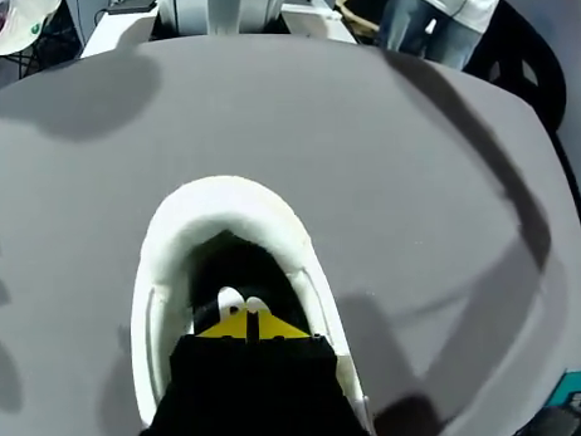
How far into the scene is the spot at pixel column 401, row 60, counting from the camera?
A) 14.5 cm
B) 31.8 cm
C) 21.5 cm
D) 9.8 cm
B
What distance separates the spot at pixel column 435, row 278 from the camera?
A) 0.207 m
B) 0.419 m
A
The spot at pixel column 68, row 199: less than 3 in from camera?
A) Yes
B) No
B
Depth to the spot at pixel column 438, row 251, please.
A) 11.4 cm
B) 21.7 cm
B
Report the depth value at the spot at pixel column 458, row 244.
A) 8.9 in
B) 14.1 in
A
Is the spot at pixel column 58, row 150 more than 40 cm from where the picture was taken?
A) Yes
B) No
B
